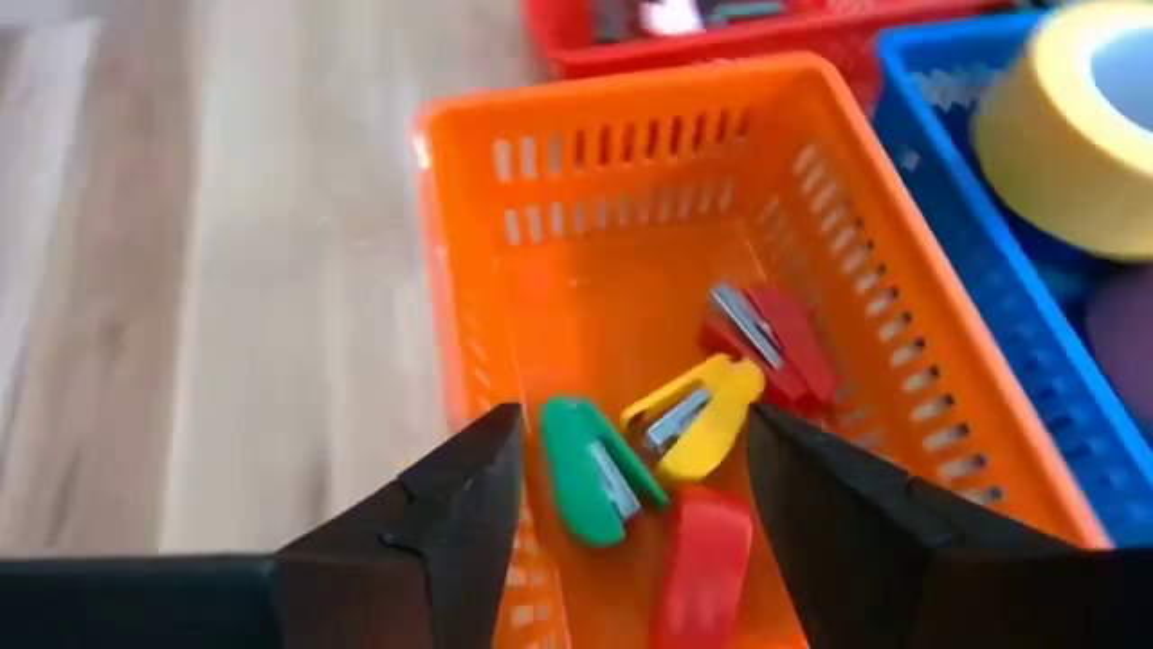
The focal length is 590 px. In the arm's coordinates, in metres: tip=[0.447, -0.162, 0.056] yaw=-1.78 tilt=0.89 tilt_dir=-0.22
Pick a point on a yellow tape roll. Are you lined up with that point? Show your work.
Yellow tape roll: at (1063, 123)
Where the gripper would land if lowered vertically: (627, 484)
Offset right in the picture ~ 0.096 m
Offset up in the picture ~ 0.066 m
Picture right, in the arm's axes = (cos(yaw), sin(yaw)) = (cos(-1.78), sin(-1.78)) = (-0.208, -0.978)
Picture up, in the arm's axes = (-sin(yaw), cos(yaw)) = (0.978, -0.208)
Move = offset right * picture right + offset up * picture up = 0.096 * (-0.208, -0.978) + 0.066 * (0.978, -0.208) = (0.045, -0.108) m
New position = tip + move = (0.447, -0.162) + (0.045, -0.108) = (0.492, -0.270) m
Length of the move = sqrt(0.045**2 + (-0.108)**2) = 0.117 m
Lined up (within 0.02 m)? 0.117 >= 0.02, so no
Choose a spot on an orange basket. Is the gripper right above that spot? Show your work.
Orange basket: at (631, 188)
Where the gripper would land if lowered vertically: (627, 484)
Offset right in the picture ~ 0.003 m
Offset up in the picture ~ 0.090 m
Picture right, in the arm's axes = (cos(yaw), sin(yaw)) = (cos(-1.78), sin(-1.78)) = (-0.208, -0.978)
Picture up, in the arm's axes = (-sin(yaw), cos(yaw)) = (0.978, -0.208)
Move = offset right * picture right + offset up * picture up = 0.003 * (-0.208, -0.978) + 0.090 * (0.978, -0.208) = (0.087, -0.022) m
New position = tip + move = (0.447, -0.162) + (0.087, -0.022) = (0.534, -0.184) m
Length of the move = sqrt(0.087**2 + (-0.022)**2) = 0.090 m
Lined up (within 0.02 m)? 0.090 >= 0.02, so no
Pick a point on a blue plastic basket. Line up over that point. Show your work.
Blue plastic basket: at (943, 60)
Where the gripper would land if lowered vertically: (627, 484)
Offset right in the picture ~ 0.093 m
Offset up in the picture ~ 0.114 m
Picture right, in the arm's axes = (cos(yaw), sin(yaw)) = (cos(-1.78), sin(-1.78)) = (-0.208, -0.978)
Picture up, in the arm's axes = (-sin(yaw), cos(yaw)) = (0.978, -0.208)
Move = offset right * picture right + offset up * picture up = 0.093 * (-0.208, -0.978) + 0.114 * (0.978, -0.208) = (0.092, -0.115) m
New position = tip + move = (0.447, -0.162) + (0.092, -0.115) = (0.539, -0.277) m
Length of the move = sqrt(0.092**2 + (-0.115)**2) = 0.147 m
Lined up before moving (within 0.02 m)? 0.147 >= 0.02, so no
